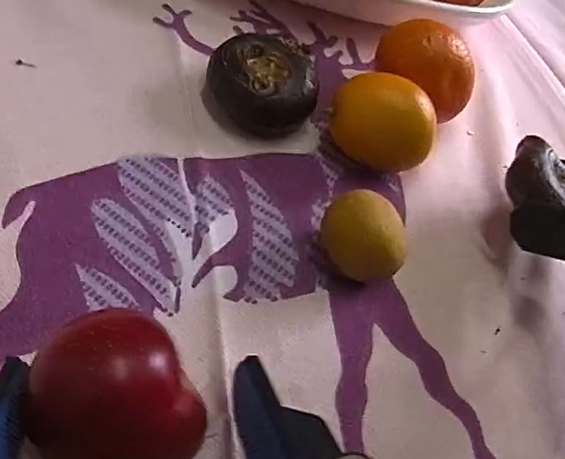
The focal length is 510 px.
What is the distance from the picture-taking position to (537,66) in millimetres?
297

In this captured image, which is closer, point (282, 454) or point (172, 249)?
point (282, 454)

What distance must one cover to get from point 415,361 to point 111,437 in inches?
3.87

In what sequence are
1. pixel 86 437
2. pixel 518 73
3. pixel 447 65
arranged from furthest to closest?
pixel 518 73, pixel 447 65, pixel 86 437

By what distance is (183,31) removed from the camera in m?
0.216

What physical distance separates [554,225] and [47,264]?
168 millimetres

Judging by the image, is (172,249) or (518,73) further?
(518,73)

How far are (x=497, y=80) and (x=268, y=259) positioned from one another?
19.3 cm

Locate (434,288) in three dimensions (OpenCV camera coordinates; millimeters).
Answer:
(53, 19, 172)

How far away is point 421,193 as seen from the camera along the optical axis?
0.644ft

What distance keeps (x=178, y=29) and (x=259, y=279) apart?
0.126 meters

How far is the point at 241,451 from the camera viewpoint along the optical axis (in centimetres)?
12.4

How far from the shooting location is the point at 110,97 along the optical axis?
0.596ft

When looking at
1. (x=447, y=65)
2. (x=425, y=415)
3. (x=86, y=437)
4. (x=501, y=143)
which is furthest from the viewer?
(x=501, y=143)

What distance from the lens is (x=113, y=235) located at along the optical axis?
0.151 metres

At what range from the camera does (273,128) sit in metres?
0.183

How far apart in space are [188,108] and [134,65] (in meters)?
0.032

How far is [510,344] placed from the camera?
167 mm

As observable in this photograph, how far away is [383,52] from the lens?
201 millimetres

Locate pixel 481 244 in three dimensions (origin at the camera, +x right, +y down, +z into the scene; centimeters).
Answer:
(7.9, 0.5, 19.0)

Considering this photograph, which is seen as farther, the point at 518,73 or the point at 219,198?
the point at 518,73

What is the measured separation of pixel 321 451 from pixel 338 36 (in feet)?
0.684

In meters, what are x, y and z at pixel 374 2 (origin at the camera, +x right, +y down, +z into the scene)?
(0.048, -0.103, 0.220)
